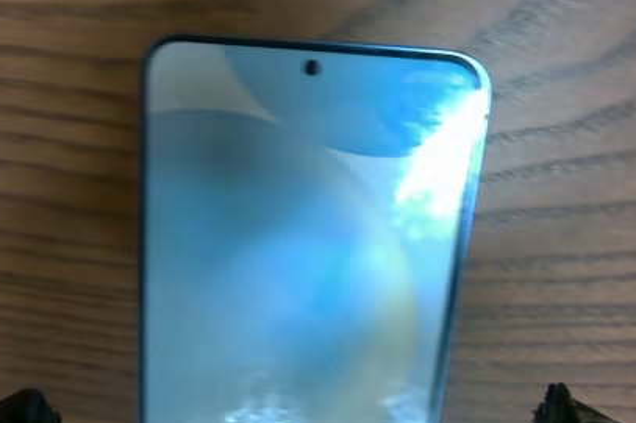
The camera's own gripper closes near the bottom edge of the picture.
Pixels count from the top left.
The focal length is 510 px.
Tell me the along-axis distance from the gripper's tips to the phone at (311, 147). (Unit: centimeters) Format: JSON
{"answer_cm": 3.8}

